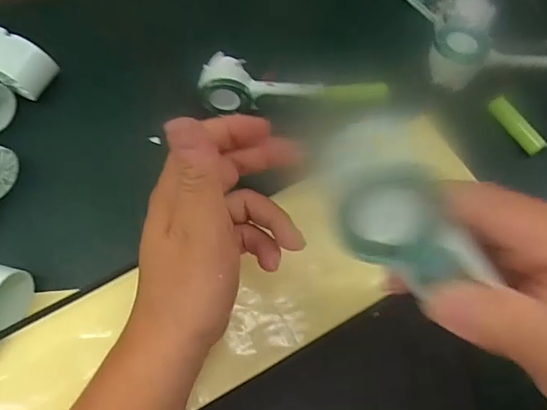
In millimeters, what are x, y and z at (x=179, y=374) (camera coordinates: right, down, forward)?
(-47, 85, 243)

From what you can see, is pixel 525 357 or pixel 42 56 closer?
pixel 525 357

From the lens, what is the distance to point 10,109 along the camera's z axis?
379 millimetres

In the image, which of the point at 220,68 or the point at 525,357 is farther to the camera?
the point at 220,68

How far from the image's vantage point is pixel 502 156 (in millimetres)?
374

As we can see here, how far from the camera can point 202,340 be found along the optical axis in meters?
0.243

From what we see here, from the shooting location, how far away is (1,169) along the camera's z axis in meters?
0.344

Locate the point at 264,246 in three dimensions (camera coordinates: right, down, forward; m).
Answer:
(-0.005, 0.024, 0.279)

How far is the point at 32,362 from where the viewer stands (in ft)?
0.995

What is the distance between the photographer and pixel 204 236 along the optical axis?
8.88 inches

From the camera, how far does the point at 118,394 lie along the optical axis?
9.25 inches

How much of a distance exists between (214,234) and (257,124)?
88 mm

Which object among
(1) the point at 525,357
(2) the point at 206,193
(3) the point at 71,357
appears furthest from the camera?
(3) the point at 71,357

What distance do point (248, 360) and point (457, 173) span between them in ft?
0.657

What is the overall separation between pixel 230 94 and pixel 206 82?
19mm

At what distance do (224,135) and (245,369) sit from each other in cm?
15.6

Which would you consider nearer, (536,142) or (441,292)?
(441,292)

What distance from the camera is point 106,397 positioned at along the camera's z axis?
0.238 metres

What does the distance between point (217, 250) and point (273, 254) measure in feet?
0.184

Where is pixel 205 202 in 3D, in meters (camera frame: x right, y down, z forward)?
(-0.032, -0.001, 0.227)

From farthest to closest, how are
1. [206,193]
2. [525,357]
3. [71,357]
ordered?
1. [71,357]
2. [206,193]
3. [525,357]

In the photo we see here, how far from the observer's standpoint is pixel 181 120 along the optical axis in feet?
0.723

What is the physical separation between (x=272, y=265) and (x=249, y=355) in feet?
0.271
